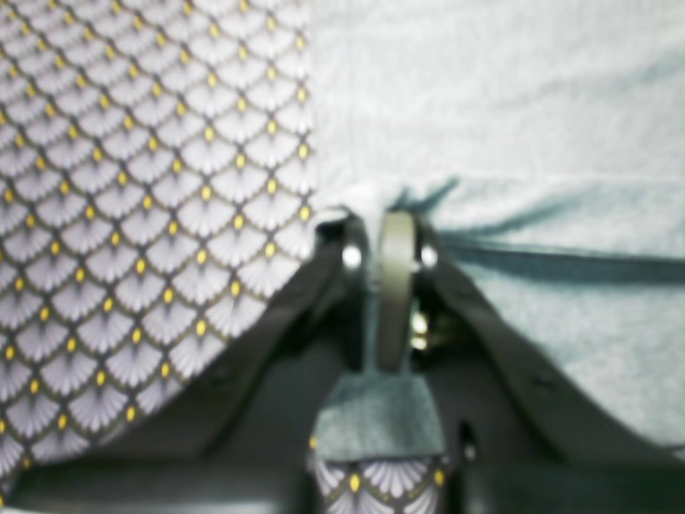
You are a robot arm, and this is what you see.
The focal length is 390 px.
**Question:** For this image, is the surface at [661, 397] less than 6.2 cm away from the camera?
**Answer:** No.

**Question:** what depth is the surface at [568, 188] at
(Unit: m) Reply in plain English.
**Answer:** The z-distance from the camera to the surface at [568, 188] is 0.166 m.

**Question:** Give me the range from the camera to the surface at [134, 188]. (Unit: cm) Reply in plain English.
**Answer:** Along the camera's viewing axis, the surface at [134, 188] is 24.6 cm out.

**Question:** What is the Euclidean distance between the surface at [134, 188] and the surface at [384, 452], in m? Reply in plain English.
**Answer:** The distance separating the surface at [134, 188] and the surface at [384, 452] is roughly 0.206 m.

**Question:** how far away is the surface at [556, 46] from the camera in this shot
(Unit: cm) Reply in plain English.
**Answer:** Along the camera's viewing axis, the surface at [556, 46] is 21.0 cm out.

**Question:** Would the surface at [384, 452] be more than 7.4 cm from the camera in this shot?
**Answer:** Yes.

